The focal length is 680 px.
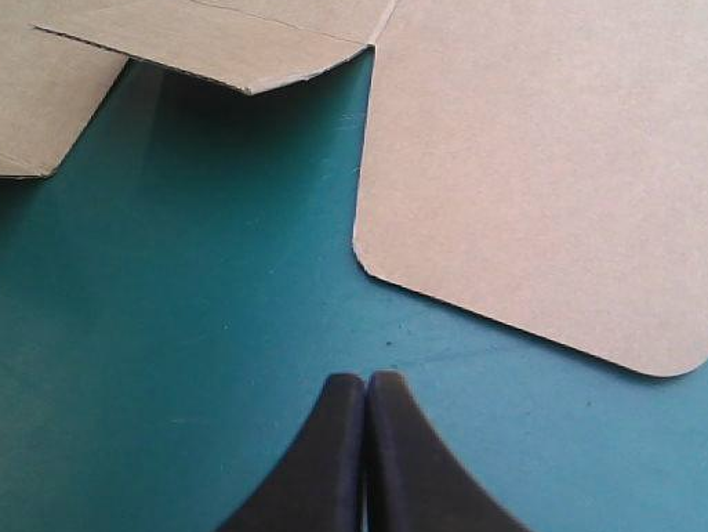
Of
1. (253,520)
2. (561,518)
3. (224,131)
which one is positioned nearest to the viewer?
(253,520)

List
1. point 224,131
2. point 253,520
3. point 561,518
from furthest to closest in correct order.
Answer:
1. point 224,131
2. point 561,518
3. point 253,520

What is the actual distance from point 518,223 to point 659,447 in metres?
0.085

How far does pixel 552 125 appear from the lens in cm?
25.8

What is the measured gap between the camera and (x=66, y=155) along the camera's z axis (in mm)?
269

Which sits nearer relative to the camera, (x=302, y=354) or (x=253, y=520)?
(x=253, y=520)

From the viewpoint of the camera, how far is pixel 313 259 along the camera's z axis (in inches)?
9.65

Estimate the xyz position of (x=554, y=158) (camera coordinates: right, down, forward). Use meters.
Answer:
(0.074, -0.040, 0.253)

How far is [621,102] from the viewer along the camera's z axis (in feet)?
0.851

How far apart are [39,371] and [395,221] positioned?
0.134 metres

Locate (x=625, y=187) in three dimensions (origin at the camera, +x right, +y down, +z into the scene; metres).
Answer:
(0.098, -0.028, 0.246)

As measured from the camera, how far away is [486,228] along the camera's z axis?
0.244 metres

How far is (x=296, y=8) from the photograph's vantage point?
0.287 meters

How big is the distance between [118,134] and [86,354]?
89mm

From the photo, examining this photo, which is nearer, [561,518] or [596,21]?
[561,518]

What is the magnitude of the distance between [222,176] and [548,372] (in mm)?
138

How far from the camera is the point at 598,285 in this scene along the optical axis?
23.3cm

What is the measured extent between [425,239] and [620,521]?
4.21 inches

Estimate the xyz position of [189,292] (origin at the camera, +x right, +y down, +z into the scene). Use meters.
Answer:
(-0.059, 0.009, 0.244)

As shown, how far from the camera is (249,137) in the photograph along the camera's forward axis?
0.874ft

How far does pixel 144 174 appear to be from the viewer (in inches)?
10.38

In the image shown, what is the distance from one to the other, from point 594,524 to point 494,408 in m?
0.043
